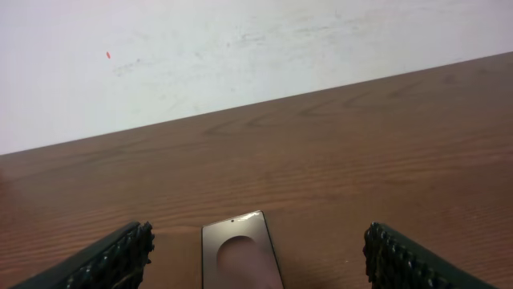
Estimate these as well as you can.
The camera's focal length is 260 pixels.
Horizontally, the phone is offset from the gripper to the left.
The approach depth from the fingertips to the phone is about 11.7 cm.
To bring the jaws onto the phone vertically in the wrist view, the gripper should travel 15.7 cm down.
